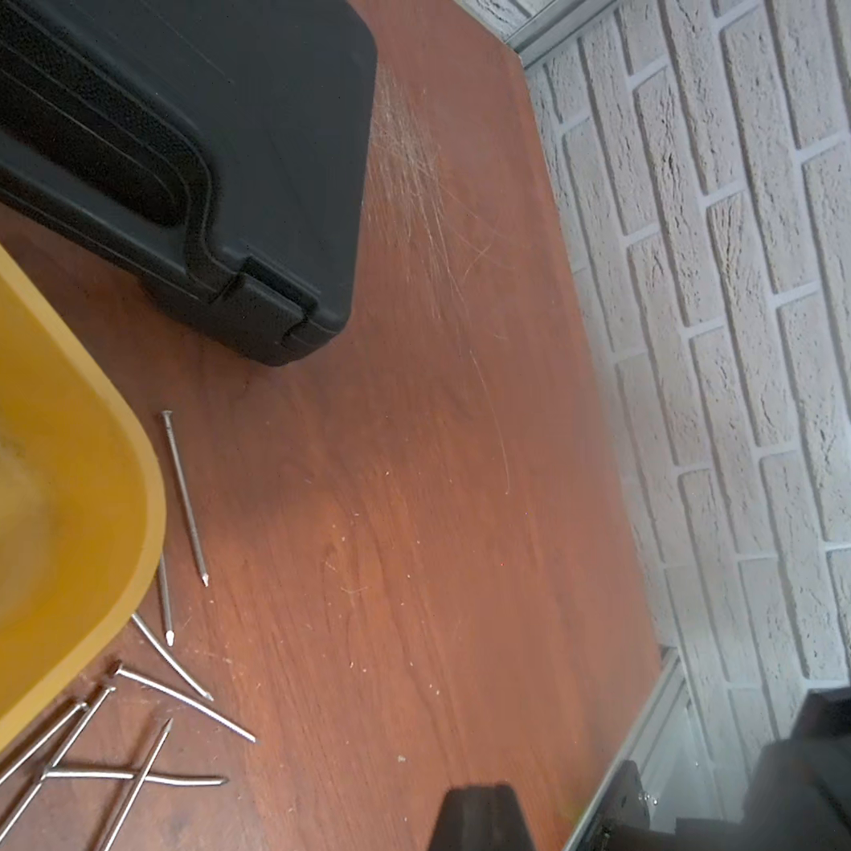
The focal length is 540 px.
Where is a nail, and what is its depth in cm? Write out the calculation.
Pixel: (165, 410)
Edge pixels: (165, 410), (205, 585)
Apparent span = sqrt((205 - 165)^2 + (585 - 410)^2) = 180 px
True span: about 7.5 cm
Depth = focal length * true span / apparent span = 540 * 7.5 / 180 = 22.5 cm
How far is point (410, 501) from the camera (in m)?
0.356
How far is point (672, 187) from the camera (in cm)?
59.3
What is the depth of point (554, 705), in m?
0.458
